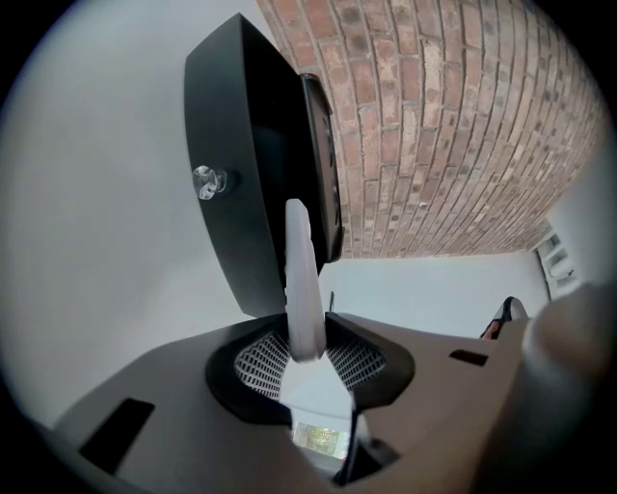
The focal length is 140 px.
The black box seen at (240,155) or the remote seen at (302,279): which one is nearer the camera?
=> The black box.
Find out if point (317,145) is farther than 20 centimeters from the camera
(Y/N)
=> N.
Using depth, how far is the remote seen at (302,279) from point (227,181)?
=> 8.1 centimeters.
How far away from the viewer does point (390,186) sit?
=> 46.7 centimeters.
depth from camera for point (373,327)
=> 7.6 centimeters.
Distance of point (227,181) from the lens?
=> 7.0 centimeters.
How far away does point (195,252) sit from the point where this was shot?
=> 9.2 centimeters.
Depth estimate for point (402,134), please.
=> 30.6 centimeters.
